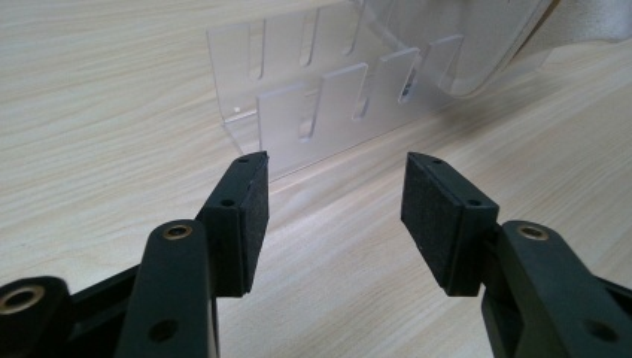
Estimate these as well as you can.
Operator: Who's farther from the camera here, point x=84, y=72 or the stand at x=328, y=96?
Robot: point x=84, y=72
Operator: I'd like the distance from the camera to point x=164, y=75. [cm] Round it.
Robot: approximately 26cm
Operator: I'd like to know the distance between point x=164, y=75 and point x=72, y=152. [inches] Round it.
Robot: approximately 4in
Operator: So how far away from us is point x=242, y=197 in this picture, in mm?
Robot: approximately 82mm
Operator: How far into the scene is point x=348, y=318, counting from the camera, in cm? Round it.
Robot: approximately 16cm
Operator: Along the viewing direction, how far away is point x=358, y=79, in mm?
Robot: approximately 176mm
